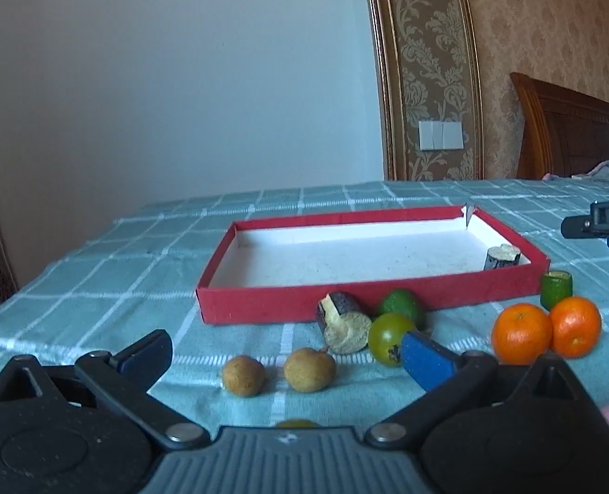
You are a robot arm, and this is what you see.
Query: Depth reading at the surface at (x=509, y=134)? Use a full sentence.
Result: The depth of the surface at (x=509, y=134) is 115.1 cm.
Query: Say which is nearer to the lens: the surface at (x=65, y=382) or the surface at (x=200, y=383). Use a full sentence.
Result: For the surface at (x=65, y=382) versus the surface at (x=200, y=383), closer to the camera is the surface at (x=65, y=382).
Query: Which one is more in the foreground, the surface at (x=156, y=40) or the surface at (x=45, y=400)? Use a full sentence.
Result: Of the surface at (x=156, y=40) and the surface at (x=45, y=400), the lower depth value goes to the surface at (x=45, y=400).
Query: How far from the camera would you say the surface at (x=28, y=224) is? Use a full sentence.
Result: The distance between the lens and the surface at (x=28, y=224) is 82.6 cm.
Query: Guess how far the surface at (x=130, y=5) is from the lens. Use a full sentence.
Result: The z-distance from the camera to the surface at (x=130, y=5) is 73.4 cm.
